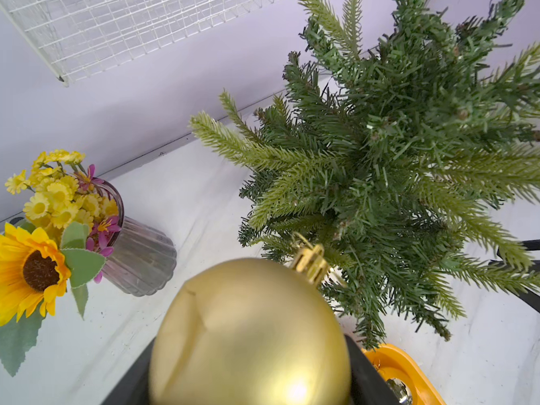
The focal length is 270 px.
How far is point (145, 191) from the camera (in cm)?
53.1
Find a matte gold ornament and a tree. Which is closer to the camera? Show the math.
Matte gold ornament: at (258, 399), depth ≈ 6.0 cm
Tree: at (366, 169), depth ≈ 20.5 cm
Depths: 6.0 < 20.5
Answer: matte gold ornament
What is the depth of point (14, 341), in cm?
23.9
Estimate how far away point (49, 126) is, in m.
0.432
